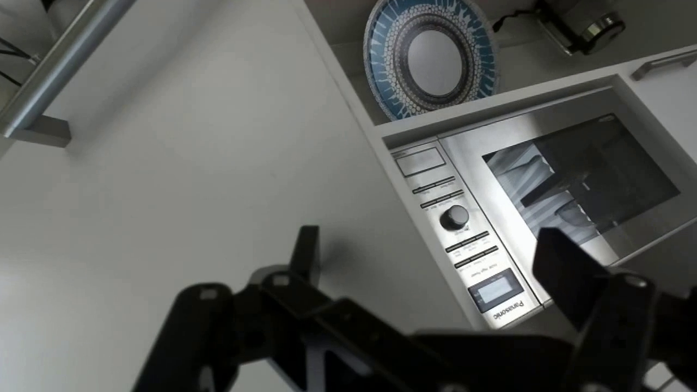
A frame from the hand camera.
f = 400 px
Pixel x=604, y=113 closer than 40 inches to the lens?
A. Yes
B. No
A
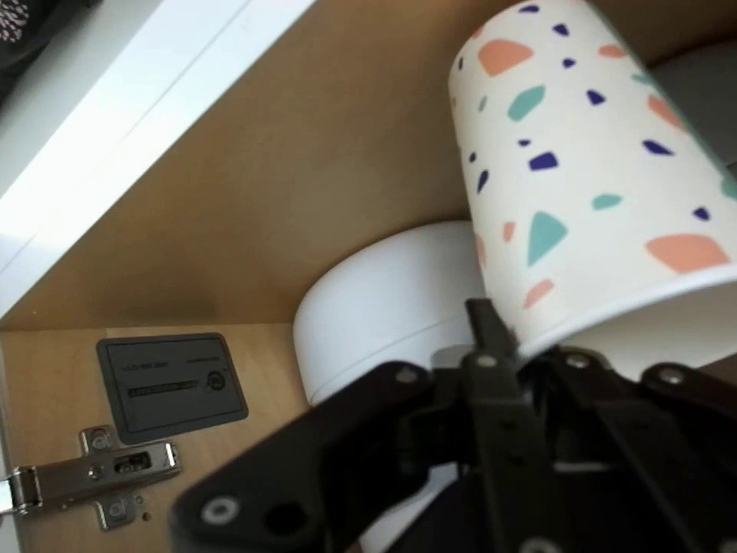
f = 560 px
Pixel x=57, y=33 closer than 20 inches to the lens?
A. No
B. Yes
A
